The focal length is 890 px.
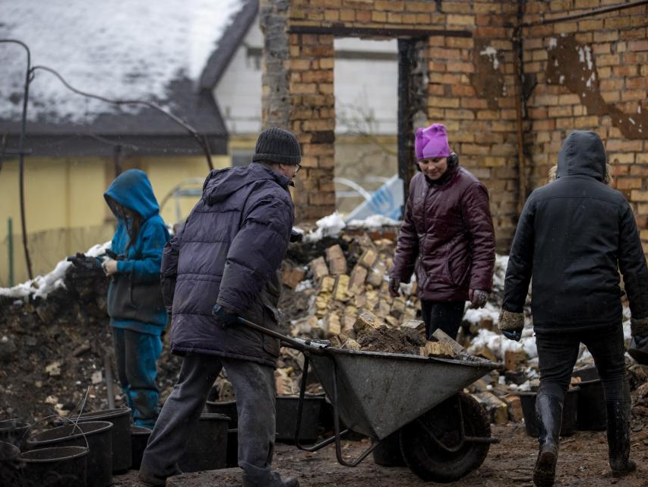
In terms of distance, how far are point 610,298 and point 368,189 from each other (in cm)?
1995

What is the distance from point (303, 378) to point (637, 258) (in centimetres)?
186

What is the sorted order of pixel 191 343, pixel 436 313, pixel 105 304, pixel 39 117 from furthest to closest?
pixel 39 117
pixel 105 304
pixel 436 313
pixel 191 343

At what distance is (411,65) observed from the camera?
867cm

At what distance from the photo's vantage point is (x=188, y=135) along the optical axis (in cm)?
1907

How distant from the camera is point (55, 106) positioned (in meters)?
18.9

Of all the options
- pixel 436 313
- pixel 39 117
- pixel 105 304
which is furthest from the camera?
pixel 39 117

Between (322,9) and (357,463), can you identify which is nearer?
(357,463)

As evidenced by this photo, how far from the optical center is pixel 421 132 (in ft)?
18.8

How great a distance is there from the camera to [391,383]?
4669mm

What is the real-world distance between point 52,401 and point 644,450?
14.9 feet

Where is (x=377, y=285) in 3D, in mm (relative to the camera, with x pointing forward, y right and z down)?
(7849, 467, 371)

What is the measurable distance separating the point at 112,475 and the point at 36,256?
33.7 feet

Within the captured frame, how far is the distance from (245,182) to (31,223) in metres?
14.8

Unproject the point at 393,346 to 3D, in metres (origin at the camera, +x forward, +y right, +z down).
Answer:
(4.88, 0.38, 0.56)

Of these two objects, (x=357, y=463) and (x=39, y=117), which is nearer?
(x=357, y=463)

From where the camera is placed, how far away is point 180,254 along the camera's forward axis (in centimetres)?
463

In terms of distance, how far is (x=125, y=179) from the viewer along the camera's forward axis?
5926 mm

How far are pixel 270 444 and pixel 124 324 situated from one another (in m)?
1.78

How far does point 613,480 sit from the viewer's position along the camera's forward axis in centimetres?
479

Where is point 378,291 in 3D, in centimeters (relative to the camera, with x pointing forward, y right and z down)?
(781, 48, 42)

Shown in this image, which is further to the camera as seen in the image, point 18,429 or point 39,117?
point 39,117

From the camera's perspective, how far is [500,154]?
8.70 m
